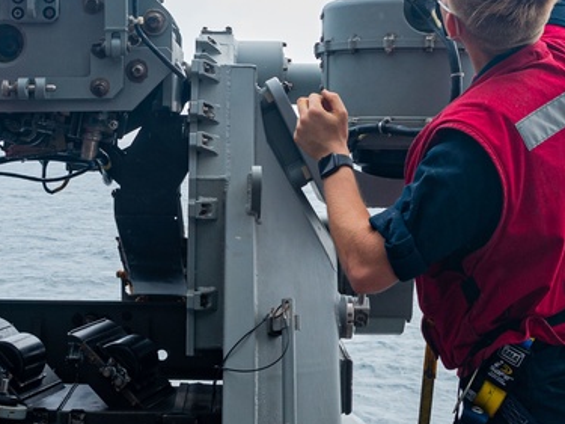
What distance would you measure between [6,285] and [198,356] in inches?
685

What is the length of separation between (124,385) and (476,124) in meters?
1.57

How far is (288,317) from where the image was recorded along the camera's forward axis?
3646 millimetres

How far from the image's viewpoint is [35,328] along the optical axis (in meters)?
4.57

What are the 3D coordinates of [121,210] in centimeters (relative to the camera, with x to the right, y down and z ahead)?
(-59, 0, 455)

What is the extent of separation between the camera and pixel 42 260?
2600 cm

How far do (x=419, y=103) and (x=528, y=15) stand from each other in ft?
5.88

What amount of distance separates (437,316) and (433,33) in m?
1.77

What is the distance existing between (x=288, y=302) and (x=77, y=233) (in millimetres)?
29776

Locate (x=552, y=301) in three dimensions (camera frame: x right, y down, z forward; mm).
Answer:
(635, 209, 3062)

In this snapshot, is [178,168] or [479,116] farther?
[178,168]

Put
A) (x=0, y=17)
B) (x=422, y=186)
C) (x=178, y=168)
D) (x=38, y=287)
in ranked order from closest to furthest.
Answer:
1. (x=422, y=186)
2. (x=0, y=17)
3. (x=178, y=168)
4. (x=38, y=287)

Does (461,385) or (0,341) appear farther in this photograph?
(0,341)

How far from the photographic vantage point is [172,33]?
383 cm

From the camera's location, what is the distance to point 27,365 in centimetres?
403

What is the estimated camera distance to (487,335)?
10.2 feet

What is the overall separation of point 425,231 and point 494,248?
0.69 ft

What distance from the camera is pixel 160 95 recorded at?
4032mm

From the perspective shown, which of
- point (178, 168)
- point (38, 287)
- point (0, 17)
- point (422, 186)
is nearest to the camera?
point (422, 186)

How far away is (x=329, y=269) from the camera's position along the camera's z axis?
3.89 m

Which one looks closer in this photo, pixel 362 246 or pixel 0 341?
pixel 362 246

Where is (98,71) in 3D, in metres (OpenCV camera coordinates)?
(-0.55, -0.42, 3.69)

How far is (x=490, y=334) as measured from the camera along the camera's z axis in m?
3.11
